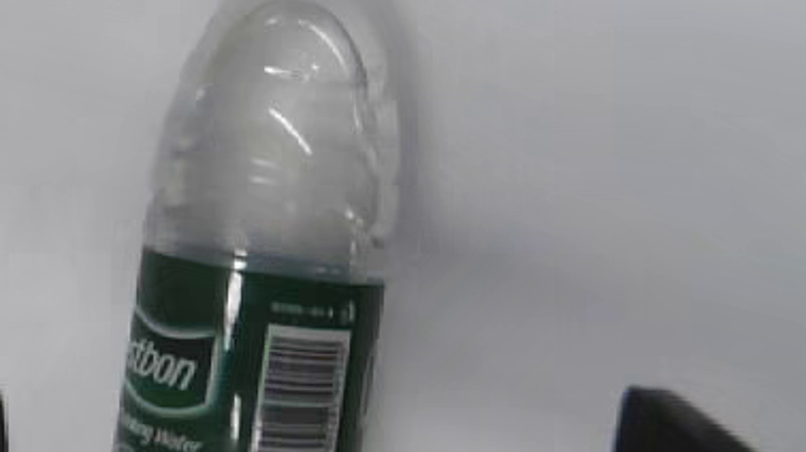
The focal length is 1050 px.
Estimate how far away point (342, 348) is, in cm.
22.9
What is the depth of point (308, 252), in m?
0.226
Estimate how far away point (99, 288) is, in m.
0.280
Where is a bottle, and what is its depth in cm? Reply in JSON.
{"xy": [246, 389], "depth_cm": 22.2}
